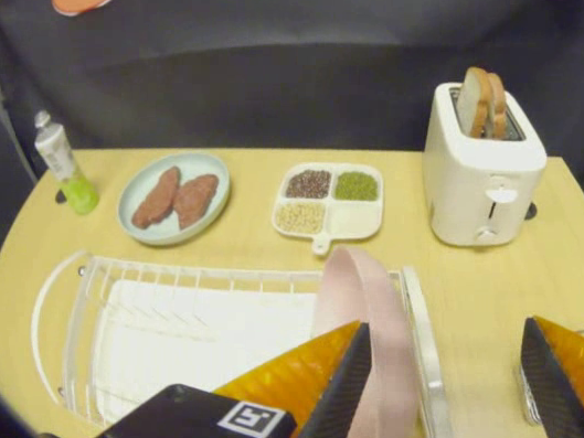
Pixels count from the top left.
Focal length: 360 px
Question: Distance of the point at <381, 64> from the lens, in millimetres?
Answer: 570 mm

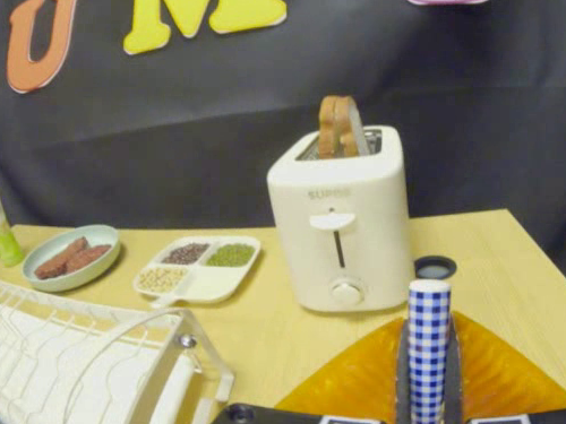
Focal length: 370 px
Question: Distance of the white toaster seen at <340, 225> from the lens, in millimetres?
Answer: 307 mm

